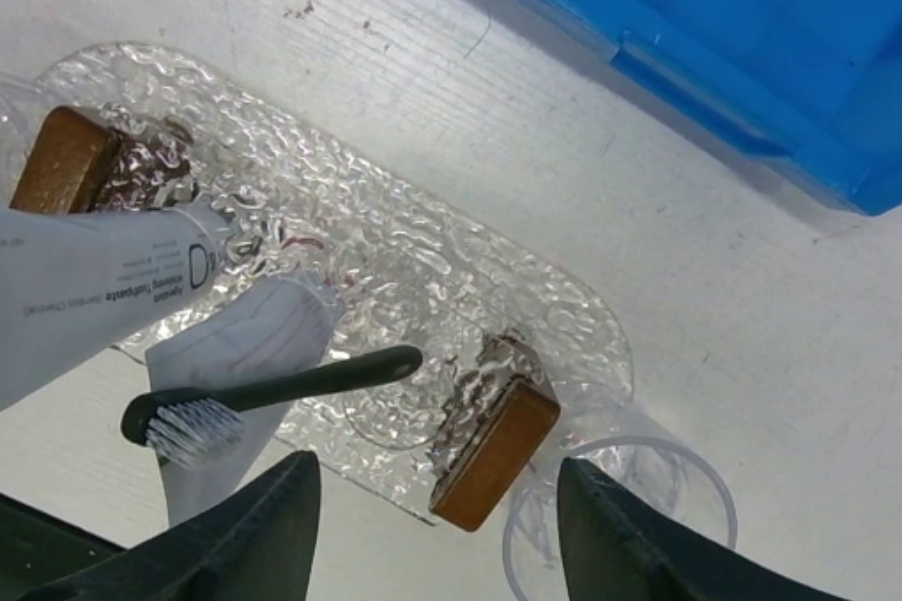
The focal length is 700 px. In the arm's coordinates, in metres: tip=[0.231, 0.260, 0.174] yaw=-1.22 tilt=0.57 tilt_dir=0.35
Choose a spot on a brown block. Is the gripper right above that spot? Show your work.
Brown block: at (69, 165)
Going straight down, the gripper lands at: (441, 313)
Offset right in the picture ≈ -0.114 m
Offset up in the picture ≈ 0.063 m
Picture right, in the arm's axes = (cos(yaw), sin(yaw)) = (cos(-1.22), sin(-1.22)) = (0.344, -0.939)
Picture up, in the arm's axes = (-sin(yaw), cos(yaw)) = (0.939, 0.344)
Move = offset right · picture right + offset up · picture up = -0.114 · (0.344, -0.939) + 0.063 · (0.939, 0.344) = (0.020, 0.129) m
Target = tip + move = (0.231, 0.260) + (0.020, 0.129) = (0.251, 0.389) m
Length of the move = √(0.020² + 0.129²) = 0.131 m
Lined up (within 0.02 m)? 0.131 ≥ 0.02, so no
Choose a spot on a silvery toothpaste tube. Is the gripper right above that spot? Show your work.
Silvery toothpaste tube: at (18, 296)
Going straight down, the gripper lands at: (441, 313)
Offset right in the picture ≈ -0.094 m
Offset up in the picture ≈ 0.034 m
Picture right, in the arm's axes = (cos(yaw), sin(yaw)) = (cos(-1.22), sin(-1.22)) = (0.344, -0.939)
Picture up, in the arm's axes = (-sin(yaw), cos(yaw)) = (0.939, 0.344)
Move = offset right · picture right + offset up · picture up = -0.094 · (0.344, -0.939) + 0.034 · (0.939, 0.344) = (0.000, 0.100) m
Target = tip + move = (0.231, 0.260) + (0.000, 0.100) = (0.231, 0.360) m
Length of the move = √(0.000² + 0.100²) = 0.100 m
Lined up (within 0.02 m)? 0.100 ≥ 0.02, so no
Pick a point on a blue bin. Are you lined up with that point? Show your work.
Blue bin: at (863, 76)
Going straight down, the gripper lands at: (441, 313)
Offset right in the picture ≈ 0.170 m
Offset up in the picture ≈ 0.100 m
Picture right, in the arm's axes = (cos(yaw), sin(yaw)) = (cos(-1.22), sin(-1.22)) = (0.344, -0.939)
Picture up, in the arm's axes = (-sin(yaw), cos(yaw)) = (0.939, 0.344)
Move = offset right · picture right + offset up · picture up = 0.170 · (0.344, -0.939) + 0.100 · (0.939, 0.344) = (0.152, -0.125) m
Target = tip + move = (0.231, 0.260) + (0.152, -0.125) = (0.383, 0.135) m
Length of the move = √(0.152² + (-0.125)²) = 0.197 m
Lined up (within 0.02 m)? 0.197 ≥ 0.02, so no
